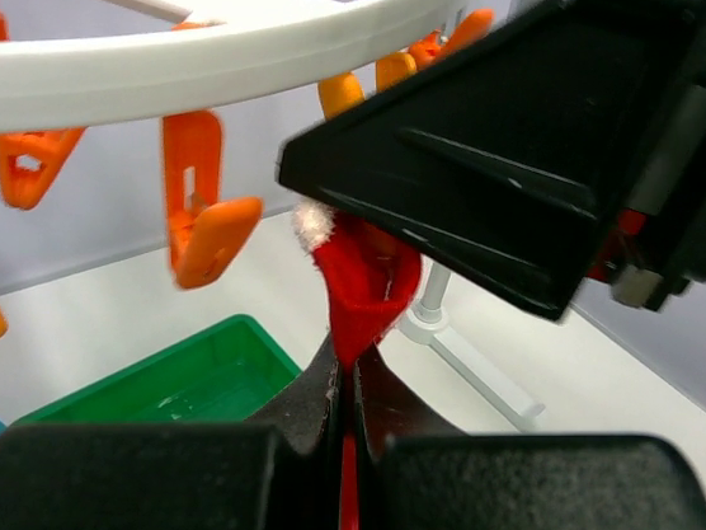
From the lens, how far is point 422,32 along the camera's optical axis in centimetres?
14.5

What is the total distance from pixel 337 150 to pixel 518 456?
10.1 cm

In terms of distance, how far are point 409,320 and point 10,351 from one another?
46.1 centimetres

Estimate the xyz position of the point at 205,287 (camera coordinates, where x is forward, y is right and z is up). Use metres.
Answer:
(0.661, -0.197, -0.031)

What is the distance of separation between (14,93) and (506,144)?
94 mm

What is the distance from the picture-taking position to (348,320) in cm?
11.5

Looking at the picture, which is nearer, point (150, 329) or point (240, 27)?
point (240, 27)

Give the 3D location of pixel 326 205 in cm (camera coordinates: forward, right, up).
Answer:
(13.0, -0.7, 1.5)

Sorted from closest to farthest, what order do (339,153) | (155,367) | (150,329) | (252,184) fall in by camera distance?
(339,153) → (155,367) → (150,329) → (252,184)

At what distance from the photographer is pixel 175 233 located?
124 millimetres

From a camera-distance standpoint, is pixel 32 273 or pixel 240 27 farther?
pixel 32 273

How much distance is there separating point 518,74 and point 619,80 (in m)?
0.019

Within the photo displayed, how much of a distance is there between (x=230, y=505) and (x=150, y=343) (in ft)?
1.964

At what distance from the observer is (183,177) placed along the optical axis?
0.383ft

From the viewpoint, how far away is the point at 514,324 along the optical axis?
67.4 cm

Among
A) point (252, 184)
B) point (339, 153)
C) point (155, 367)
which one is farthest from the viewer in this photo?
point (252, 184)

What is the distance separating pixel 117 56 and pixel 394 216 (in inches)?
2.67

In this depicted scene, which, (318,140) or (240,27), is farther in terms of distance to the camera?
(318,140)

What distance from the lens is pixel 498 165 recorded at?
0.108 m

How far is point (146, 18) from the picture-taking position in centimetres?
55.2

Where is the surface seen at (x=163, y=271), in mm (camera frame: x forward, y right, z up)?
(674, -258, -9)

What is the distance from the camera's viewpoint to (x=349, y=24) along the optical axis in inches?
4.46

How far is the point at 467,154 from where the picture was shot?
0.364 ft
